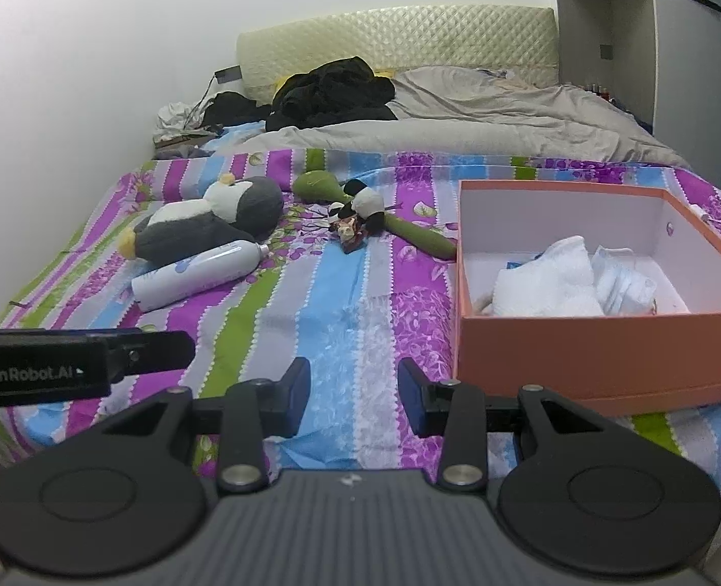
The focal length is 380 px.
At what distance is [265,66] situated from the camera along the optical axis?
6.177ft

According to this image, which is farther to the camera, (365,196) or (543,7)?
(543,7)

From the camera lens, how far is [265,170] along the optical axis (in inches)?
34.37

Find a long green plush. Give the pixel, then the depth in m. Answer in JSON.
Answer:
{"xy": [398, 226], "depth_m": 0.621}

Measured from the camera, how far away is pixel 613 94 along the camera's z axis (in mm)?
1689

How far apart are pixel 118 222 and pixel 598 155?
1.293m

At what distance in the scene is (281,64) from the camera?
186.9cm

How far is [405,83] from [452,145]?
1.854 feet

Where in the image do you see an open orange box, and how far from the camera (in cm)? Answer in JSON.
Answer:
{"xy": [602, 348], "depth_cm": 24.6}

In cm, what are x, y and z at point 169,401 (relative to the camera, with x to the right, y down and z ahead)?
(-5.0, 2.9, 8.8)

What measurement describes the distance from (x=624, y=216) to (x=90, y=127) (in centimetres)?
190.5

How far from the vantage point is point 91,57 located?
1159 millimetres

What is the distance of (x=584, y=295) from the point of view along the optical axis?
33.8cm

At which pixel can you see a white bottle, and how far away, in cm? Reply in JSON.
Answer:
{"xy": [200, 274], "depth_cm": 56.0}

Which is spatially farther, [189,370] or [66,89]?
[66,89]

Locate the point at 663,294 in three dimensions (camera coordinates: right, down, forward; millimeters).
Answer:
(426, 6, 406)

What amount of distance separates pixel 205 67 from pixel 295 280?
2.162 m

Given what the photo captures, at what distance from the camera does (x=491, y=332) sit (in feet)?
0.857

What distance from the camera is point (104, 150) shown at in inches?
54.36

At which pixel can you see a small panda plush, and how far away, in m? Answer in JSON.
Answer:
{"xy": [365, 206], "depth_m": 0.622}

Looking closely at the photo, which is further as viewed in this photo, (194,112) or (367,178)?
(194,112)
